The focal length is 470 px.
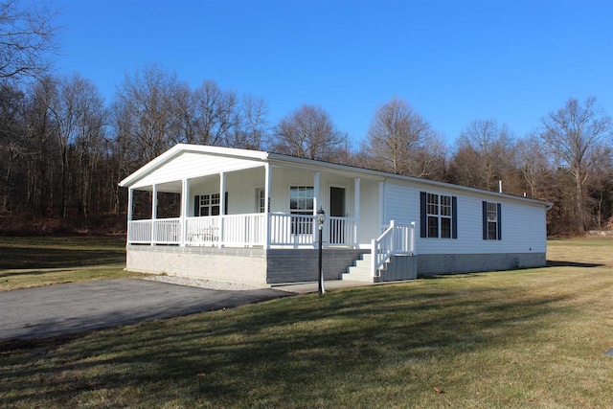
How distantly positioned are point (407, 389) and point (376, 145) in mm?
40675

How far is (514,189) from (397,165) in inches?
557

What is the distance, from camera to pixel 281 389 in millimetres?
4207

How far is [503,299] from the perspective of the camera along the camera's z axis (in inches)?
352

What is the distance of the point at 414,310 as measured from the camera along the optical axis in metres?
7.55

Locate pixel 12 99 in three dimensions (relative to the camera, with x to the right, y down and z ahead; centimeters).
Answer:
(-1030, -370, 1655)

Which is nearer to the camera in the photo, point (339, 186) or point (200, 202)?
point (339, 186)

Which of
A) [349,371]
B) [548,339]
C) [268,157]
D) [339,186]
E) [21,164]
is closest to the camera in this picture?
[349,371]

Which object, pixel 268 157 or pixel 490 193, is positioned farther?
pixel 490 193

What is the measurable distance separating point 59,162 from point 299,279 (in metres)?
39.2

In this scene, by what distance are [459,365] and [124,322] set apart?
17.4ft

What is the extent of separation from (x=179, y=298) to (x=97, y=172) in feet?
132

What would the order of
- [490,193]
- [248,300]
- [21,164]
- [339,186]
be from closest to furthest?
[248,300], [339,186], [490,193], [21,164]

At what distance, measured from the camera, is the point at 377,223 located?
47.6 ft

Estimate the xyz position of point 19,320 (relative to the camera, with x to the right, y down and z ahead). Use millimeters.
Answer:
(-4999, 2020, 8219)

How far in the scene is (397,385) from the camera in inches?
168

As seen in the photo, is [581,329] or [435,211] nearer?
[581,329]

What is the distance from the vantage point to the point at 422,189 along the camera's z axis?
15734 millimetres

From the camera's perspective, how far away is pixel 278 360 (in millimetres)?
5078

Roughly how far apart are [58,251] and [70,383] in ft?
85.7

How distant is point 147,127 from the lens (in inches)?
1528

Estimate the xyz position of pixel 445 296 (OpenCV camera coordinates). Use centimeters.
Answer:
(267, 176, 903)

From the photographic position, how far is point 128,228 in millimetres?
18969
